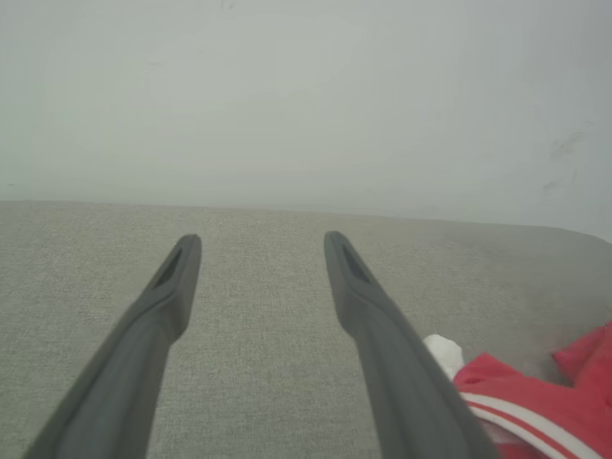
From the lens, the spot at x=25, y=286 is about 241 millimeters away.
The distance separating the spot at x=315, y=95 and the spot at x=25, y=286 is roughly 477 millimeters.
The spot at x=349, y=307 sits 83 millimeters from the camera.
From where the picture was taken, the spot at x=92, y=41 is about 418 millimeters away.
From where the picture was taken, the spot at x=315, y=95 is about 532 millimeters away.
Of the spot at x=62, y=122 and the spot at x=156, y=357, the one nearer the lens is the spot at x=156, y=357.
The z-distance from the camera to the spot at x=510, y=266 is 410 millimeters.
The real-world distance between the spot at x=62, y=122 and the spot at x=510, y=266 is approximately 690 millimeters.
